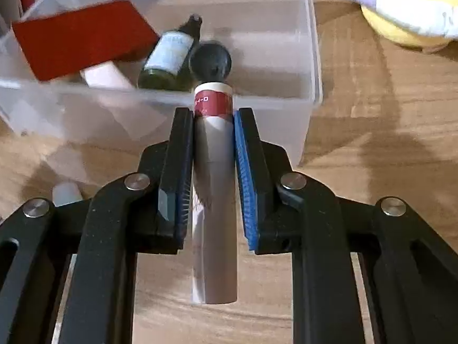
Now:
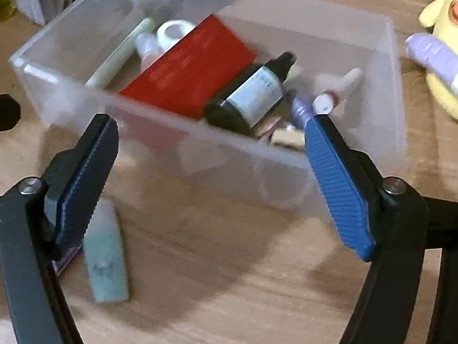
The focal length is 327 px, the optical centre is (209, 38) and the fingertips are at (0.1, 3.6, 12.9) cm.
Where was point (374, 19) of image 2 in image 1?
out of view
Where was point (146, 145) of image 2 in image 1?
[94, 122]
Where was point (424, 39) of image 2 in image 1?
out of view
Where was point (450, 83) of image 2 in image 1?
[375, 7]
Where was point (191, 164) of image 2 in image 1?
[135, 130]
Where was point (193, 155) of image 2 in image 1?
[134, 121]
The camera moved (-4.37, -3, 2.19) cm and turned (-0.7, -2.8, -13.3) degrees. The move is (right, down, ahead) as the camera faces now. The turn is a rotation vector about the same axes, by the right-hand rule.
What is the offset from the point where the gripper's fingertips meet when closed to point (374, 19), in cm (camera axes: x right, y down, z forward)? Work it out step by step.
Same point in image 1: out of view, so can't triangulate
Depth by eye ≈ 25.6 cm
Right of the camera ≈ 14.2 cm
Down from the camera ≈ -1.6 cm
From the fingertips = (right, down, depth) - fingertips = (14.2, -1.6, 25.6) - (0.1, 3.6, 12.9) = (14.1, -5.2, 12.7) cm
If I closed now, would that point be between the fingertips? no
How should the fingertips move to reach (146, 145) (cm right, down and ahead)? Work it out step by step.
Same point in image 1: (94, 122)
Lens distortion: large, but it mostly cancels out here
Without the rotation = (94, 122) rotated by (0.7, 2.8, 13.3) degrees = (96, 90)
Disparity in y = 90 - 145 = -55 px
Pixels from centre = 90 - 38 = 52 px
Depth = (focal length × move down - pixels from centre × move ahead) / disparity = (327 × (-3) - 52 × 2.19) / (-55) = (-981 - 113.88) / (-55) = -1094.88 / (-55) = 19.9 cm
Right of the camera ≈ -4.1 cm
Down from the camera ≈ 6.9 cm
From the fingertips = (right, down, depth) - fingertips = (-4.1, 6.9, 19.9) - (0.1, 3.6, 12.9) = (-4.2, 3.3, 7.0) cm
If I closed now, would that point be between the fingertips? no
